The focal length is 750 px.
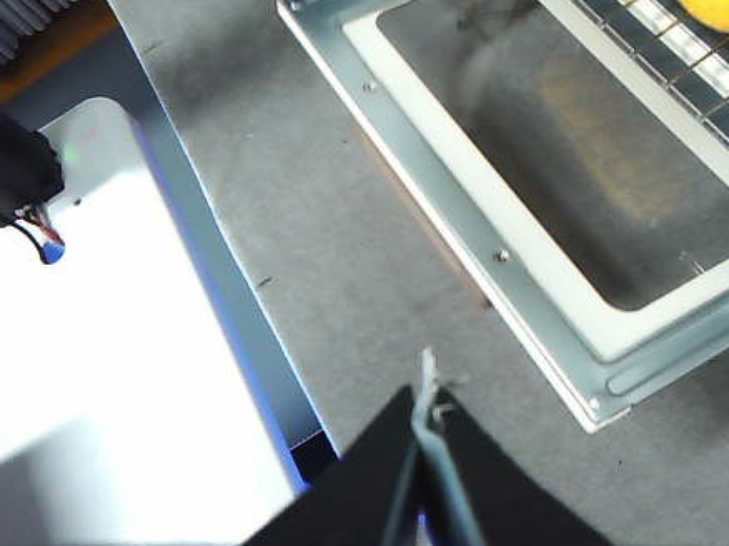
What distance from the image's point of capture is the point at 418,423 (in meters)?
0.112

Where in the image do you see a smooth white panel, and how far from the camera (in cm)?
(65, 347), 48.6 cm

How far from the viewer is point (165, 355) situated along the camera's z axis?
461mm

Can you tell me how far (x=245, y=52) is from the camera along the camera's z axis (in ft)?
1.729

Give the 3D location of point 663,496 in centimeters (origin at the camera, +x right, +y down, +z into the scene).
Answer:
(14.0, 10.5, 34.6)

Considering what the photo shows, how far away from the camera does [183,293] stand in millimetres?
473

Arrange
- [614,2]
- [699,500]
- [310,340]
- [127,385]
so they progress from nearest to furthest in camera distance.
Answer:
1. [699,500]
2. [614,2]
3. [310,340]
4. [127,385]

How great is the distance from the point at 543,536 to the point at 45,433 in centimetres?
44.5

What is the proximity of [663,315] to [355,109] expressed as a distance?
0.542ft

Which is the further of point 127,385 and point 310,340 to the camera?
point 127,385

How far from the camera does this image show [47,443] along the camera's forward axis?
0.466m

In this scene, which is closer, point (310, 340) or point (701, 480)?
point (701, 480)

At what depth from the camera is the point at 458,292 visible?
415 millimetres

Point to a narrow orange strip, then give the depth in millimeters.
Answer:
[49, 47], 1681 millimeters

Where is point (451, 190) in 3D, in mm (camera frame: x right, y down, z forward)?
(38, -36, 324)

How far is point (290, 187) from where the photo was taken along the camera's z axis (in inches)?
18.69

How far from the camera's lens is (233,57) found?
1.733ft

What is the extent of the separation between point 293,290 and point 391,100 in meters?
0.143

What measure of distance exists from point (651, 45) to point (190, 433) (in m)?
0.329
